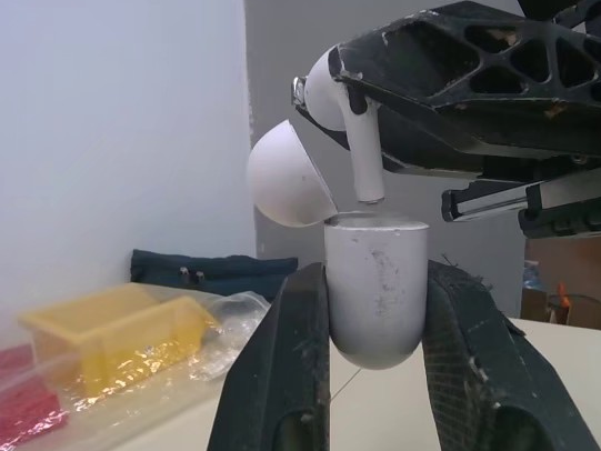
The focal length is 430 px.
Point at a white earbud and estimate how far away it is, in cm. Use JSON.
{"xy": [329, 106], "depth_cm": 8.4}
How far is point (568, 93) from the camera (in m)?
0.073
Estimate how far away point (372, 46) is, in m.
0.073
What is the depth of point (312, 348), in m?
0.067
